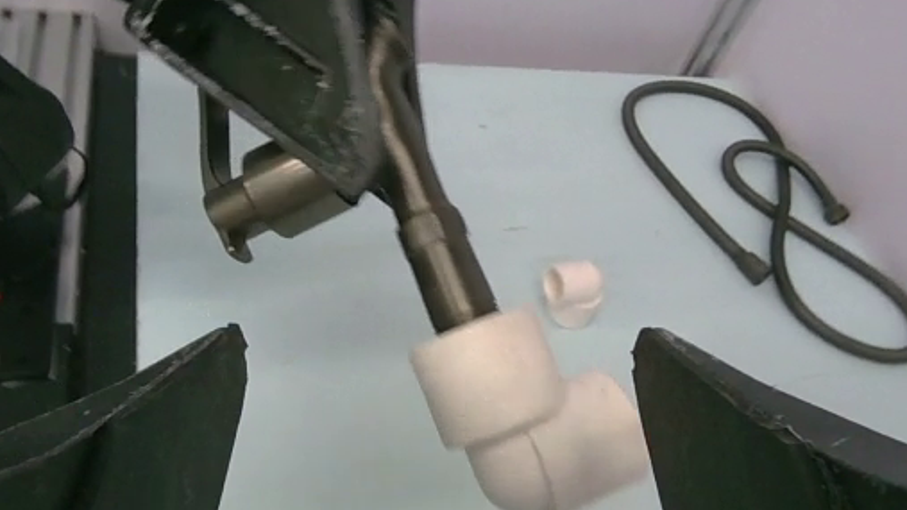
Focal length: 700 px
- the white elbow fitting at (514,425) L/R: right
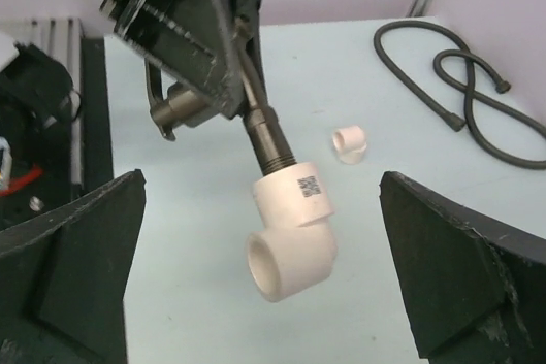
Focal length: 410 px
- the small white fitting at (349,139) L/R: right
